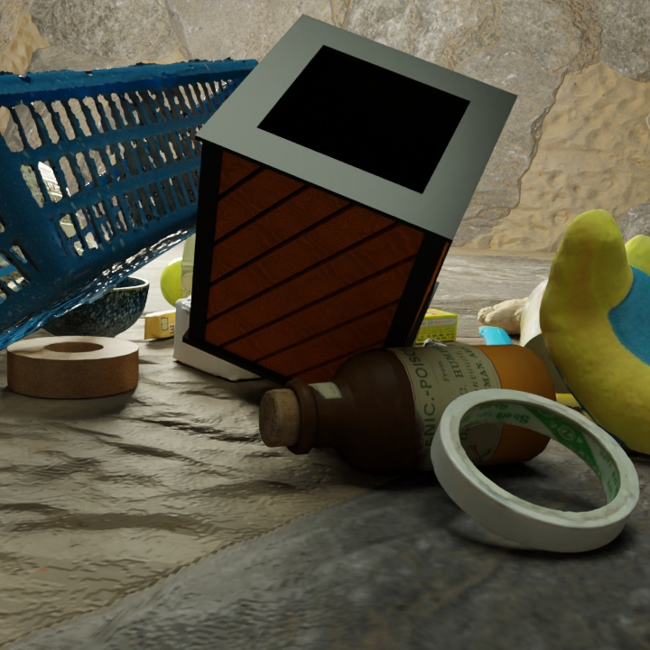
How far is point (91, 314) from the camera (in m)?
0.733
